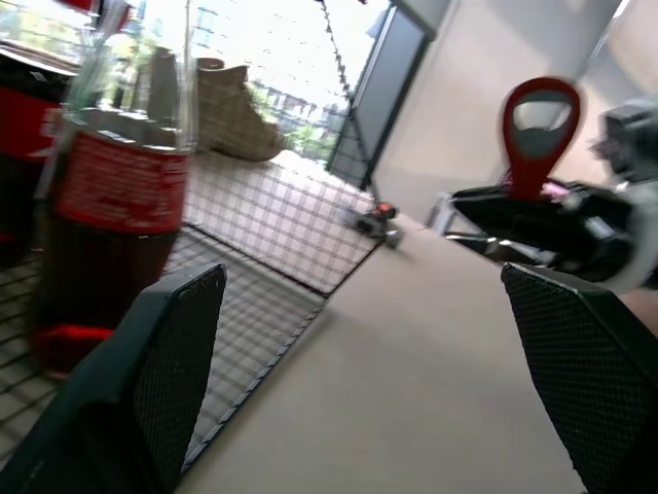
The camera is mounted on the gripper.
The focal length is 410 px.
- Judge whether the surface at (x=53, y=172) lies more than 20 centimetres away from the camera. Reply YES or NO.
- NO
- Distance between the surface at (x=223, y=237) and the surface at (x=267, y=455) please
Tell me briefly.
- I'd say 21.6 centimetres.
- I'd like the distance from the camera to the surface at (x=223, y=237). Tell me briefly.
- Roughly 35.7 centimetres.
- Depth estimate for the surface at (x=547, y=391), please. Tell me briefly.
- I'd say 8.3 centimetres.
